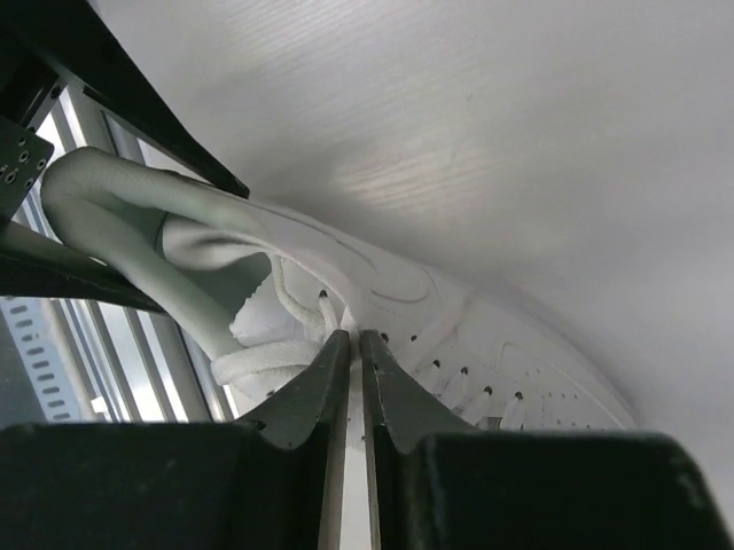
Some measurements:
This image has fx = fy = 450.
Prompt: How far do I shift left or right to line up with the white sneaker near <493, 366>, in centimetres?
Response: right by 6.1 cm

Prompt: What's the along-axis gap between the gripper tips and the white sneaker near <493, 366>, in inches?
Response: 0.8 in

